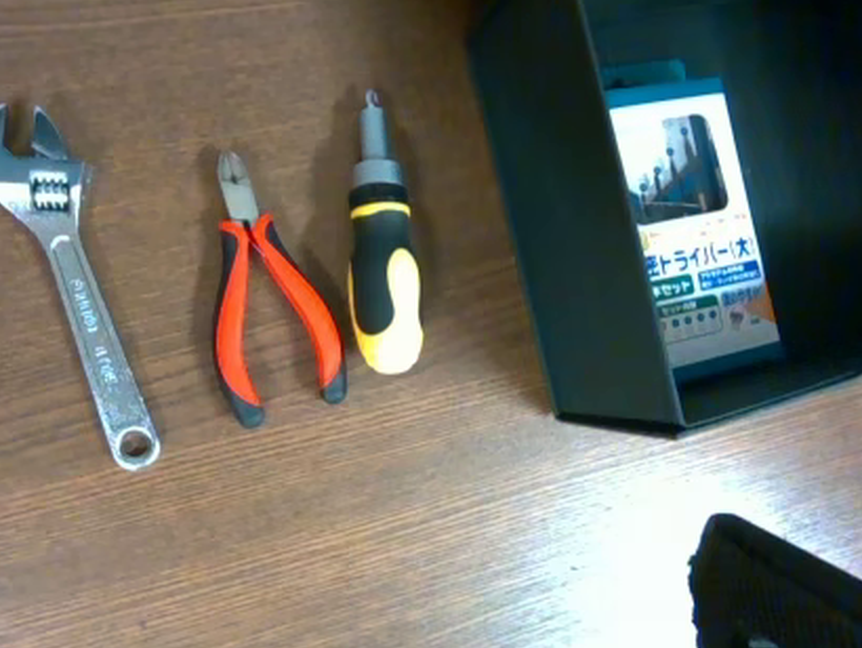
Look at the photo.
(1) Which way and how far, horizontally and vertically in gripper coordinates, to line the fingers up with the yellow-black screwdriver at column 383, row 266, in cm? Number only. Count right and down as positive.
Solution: [1.3, 2.8]
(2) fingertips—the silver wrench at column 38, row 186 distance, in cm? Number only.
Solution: 21.9
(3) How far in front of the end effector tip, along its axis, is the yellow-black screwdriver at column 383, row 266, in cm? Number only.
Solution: 17.9
